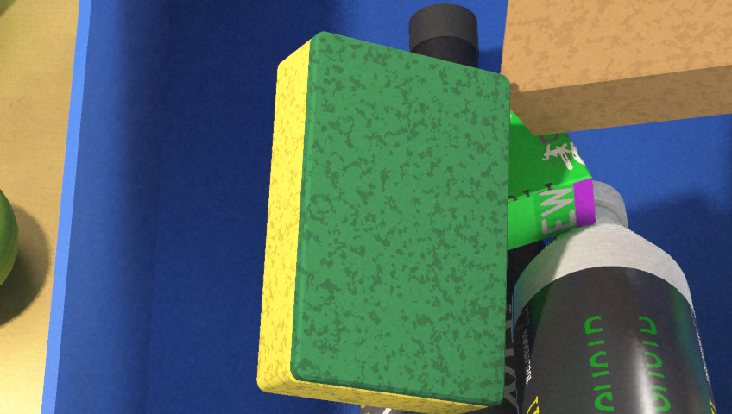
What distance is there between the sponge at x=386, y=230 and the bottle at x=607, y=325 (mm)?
78 millimetres
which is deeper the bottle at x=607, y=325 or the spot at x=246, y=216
the spot at x=246, y=216
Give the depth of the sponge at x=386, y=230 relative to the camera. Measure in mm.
497 millimetres
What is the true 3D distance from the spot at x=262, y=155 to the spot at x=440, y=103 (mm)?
190 millimetres
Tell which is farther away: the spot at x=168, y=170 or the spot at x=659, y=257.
the spot at x=168, y=170
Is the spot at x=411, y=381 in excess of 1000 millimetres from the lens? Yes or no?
no
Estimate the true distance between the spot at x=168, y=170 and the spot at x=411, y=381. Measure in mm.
239 millimetres
